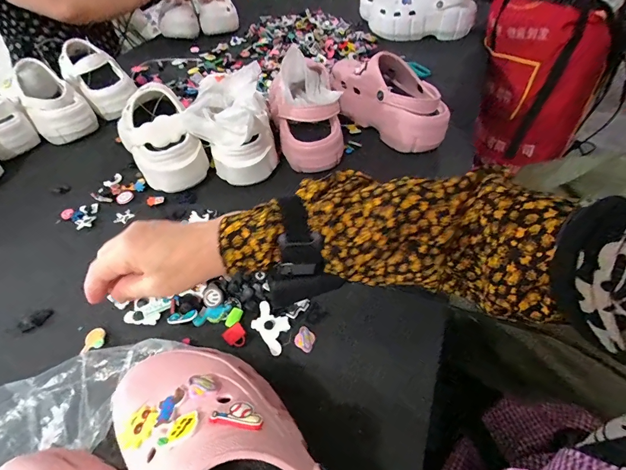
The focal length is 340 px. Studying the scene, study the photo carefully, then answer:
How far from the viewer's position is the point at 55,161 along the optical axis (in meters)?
0.633

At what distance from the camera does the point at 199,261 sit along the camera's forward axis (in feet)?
0.919

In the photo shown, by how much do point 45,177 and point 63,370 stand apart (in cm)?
41.5

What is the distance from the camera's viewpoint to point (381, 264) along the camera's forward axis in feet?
0.991

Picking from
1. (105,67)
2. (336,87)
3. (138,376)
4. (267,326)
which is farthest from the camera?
(105,67)

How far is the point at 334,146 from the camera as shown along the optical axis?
0.534 meters

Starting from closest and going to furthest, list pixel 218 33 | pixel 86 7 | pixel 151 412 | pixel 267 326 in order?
pixel 151 412 < pixel 267 326 < pixel 86 7 < pixel 218 33

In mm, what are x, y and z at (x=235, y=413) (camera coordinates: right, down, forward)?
(-53, 124, 237)

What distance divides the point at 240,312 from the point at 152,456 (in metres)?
0.178

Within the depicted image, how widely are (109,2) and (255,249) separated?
3.226ft

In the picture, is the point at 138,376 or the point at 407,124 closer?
the point at 138,376

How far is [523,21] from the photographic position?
0.774 m

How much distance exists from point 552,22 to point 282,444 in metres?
0.914

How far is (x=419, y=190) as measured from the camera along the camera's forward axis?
0.285 m

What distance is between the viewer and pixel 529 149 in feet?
2.907

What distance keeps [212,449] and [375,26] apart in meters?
1.135

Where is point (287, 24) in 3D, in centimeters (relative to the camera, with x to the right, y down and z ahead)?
(-8.3, -68.0, 110.2)

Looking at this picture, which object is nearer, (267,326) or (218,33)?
(267,326)

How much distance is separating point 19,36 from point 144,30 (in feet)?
2.331

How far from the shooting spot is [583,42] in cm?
73.5

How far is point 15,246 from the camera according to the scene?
494 millimetres

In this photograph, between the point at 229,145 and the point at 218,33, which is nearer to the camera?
the point at 229,145

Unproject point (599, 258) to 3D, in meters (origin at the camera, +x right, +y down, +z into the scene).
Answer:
(0.168, 0.014, 0.200)
